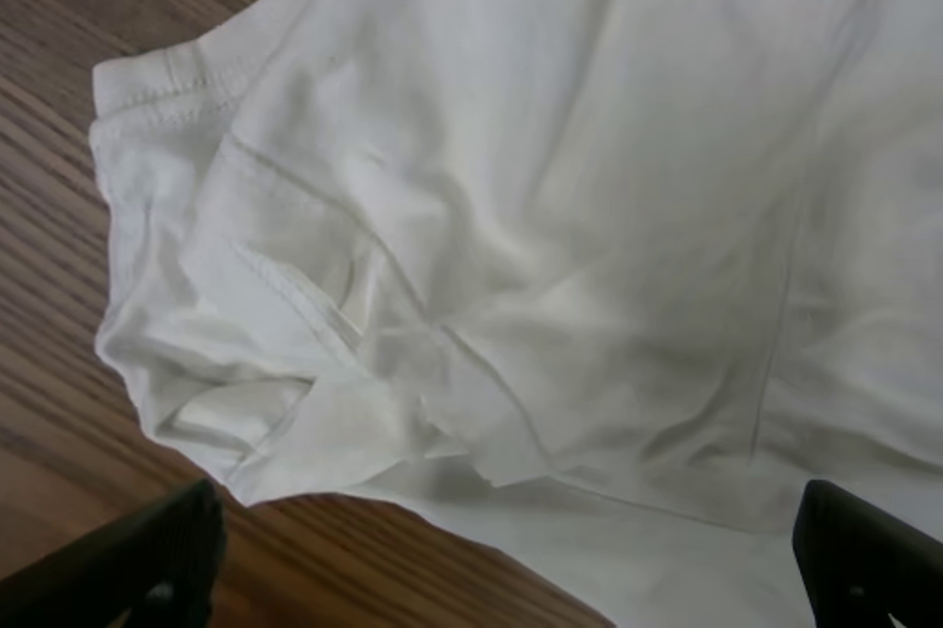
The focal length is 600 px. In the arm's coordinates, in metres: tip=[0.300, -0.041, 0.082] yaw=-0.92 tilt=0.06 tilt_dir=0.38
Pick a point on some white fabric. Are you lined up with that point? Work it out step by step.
White fabric: pixel (596, 244)
Where the gripper would land: (507, 289)
Gap right in the picture: about 0.026 m
Gap up in the picture: about 0.014 m
Picture right, in the arm's axes = (cos(yaw), sin(yaw)) = (cos(-0.92), sin(-0.92)) = (0.606, -0.796)
Picture up, in the arm's axes = (-sin(yaw), cos(yaw)) = (0.796, 0.606)
Move = gap right * picture right + gap up * picture up = 0.026 * (0.606, -0.796) + 0.014 * (0.796, 0.606) = (0.027, -0.012) m
Goal = tip + move = (0.300, -0.041) + (0.027, -0.012) = (0.327, -0.053) m
Length of the move = sqrt(0.027^2 + (-0.012)^2) = 0.030 m
Lined up (within 0.02 m)? 0.030 >= 0.02, so no
